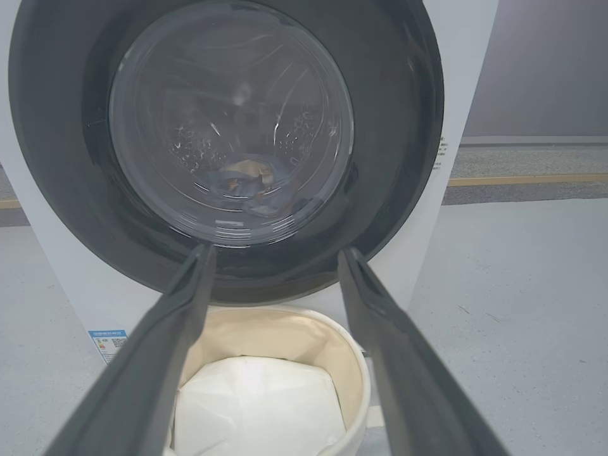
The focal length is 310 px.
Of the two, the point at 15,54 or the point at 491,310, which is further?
the point at 491,310

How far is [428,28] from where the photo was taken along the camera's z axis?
11.91 inches

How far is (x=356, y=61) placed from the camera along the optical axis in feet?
1.056

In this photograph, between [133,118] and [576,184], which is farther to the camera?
[576,184]

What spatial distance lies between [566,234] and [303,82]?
3.992 ft

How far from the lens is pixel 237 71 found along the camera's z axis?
1.127 ft

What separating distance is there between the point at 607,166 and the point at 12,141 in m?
2.000

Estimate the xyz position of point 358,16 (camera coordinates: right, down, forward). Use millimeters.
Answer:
(54, -208, 297)

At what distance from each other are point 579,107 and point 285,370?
182.5 centimetres

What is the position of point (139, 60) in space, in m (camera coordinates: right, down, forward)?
(-0.178, -0.181, 0.315)

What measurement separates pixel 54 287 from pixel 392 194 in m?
0.890

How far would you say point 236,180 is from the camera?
436 millimetres

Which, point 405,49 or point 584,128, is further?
point 584,128

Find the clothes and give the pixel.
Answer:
(254, 184)

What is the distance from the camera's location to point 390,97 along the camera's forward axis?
0.340 m

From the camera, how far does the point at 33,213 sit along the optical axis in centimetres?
39.1

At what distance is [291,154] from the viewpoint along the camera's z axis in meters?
0.415

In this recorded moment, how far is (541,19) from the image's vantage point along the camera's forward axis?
1.210m
